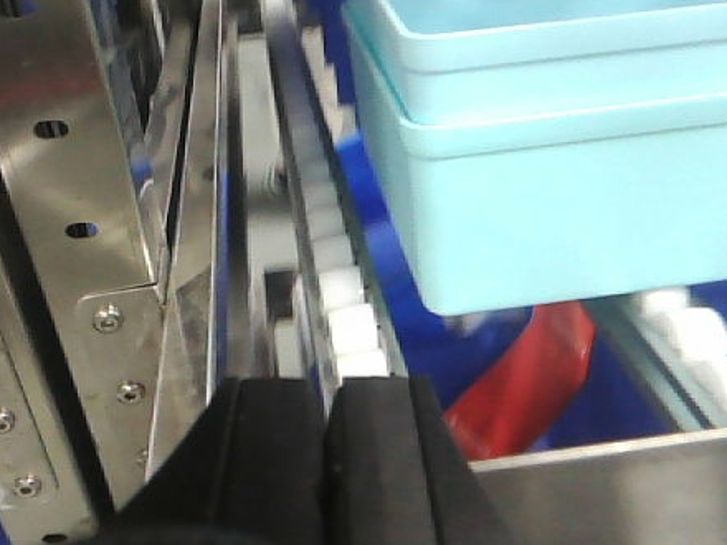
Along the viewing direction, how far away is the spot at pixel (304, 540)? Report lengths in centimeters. About 7.8 centimeters from the camera.
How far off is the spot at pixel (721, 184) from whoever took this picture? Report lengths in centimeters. The depth is 36.4 centimeters.
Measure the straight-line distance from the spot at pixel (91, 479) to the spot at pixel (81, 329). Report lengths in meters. Close to 0.088 meters.
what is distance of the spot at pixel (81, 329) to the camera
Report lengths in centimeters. Its depth is about 36.3 centimeters.
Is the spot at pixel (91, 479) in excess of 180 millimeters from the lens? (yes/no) Yes.
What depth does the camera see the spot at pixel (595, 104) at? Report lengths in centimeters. I'd estimate 32.7 centimeters.
